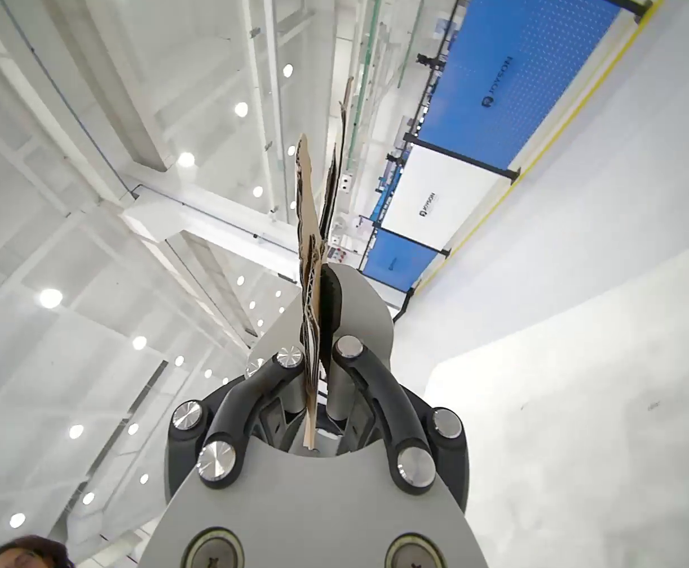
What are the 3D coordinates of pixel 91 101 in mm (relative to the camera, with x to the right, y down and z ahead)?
(-2527, -1831, 2346)

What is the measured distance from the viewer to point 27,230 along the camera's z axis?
2283 millimetres

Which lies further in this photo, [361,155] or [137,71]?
[361,155]

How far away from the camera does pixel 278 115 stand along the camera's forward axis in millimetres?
4211

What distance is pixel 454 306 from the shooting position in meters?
2.738

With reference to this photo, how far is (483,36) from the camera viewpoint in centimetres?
191.3

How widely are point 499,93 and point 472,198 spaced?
1.090m

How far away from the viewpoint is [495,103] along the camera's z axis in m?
2.244

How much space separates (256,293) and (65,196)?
376.5 centimetres

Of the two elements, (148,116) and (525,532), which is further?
(148,116)

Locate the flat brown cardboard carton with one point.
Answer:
[305,214]

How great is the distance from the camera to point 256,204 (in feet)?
16.501

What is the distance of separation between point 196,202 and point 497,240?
325.6 cm

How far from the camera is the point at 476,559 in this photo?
0.158 ft

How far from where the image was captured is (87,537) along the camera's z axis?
371.1 cm

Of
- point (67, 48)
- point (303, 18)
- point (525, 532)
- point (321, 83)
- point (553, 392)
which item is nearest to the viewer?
point (525, 532)

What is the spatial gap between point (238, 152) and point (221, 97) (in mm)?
815

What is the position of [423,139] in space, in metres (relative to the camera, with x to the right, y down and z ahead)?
(0.799, -1.492, 2.778)
